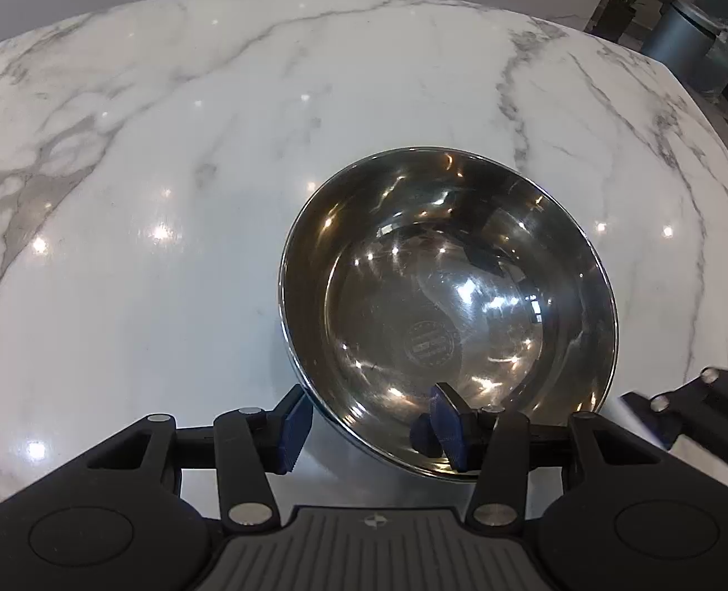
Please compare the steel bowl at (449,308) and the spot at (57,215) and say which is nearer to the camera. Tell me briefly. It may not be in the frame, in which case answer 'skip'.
The steel bowl at (449,308) is closer.
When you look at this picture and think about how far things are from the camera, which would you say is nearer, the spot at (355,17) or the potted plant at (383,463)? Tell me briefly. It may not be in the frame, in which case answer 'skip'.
skip
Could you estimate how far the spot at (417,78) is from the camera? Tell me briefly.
295 millimetres, roughly.
